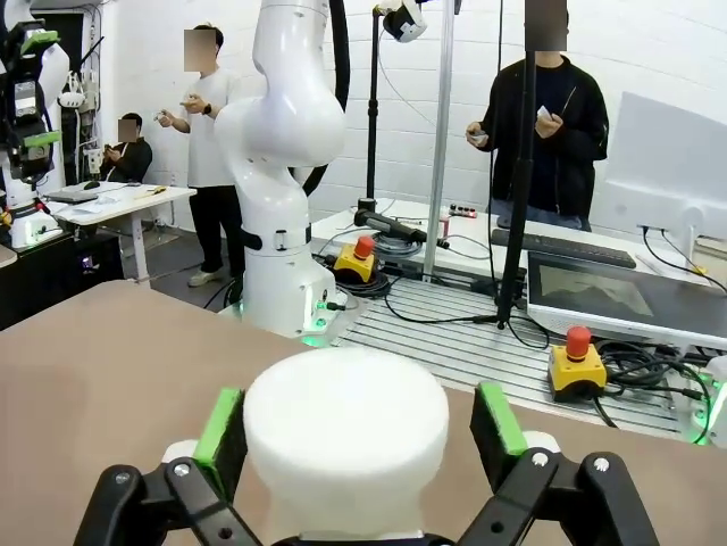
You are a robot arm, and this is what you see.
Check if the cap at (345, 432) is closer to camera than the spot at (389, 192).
Yes.
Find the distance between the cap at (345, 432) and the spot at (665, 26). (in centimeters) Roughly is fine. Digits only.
284
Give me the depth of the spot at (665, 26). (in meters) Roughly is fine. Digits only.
1.61
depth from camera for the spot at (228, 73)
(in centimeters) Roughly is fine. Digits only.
215
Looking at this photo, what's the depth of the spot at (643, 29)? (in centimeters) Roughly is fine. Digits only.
169
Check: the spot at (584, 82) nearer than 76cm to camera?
No.
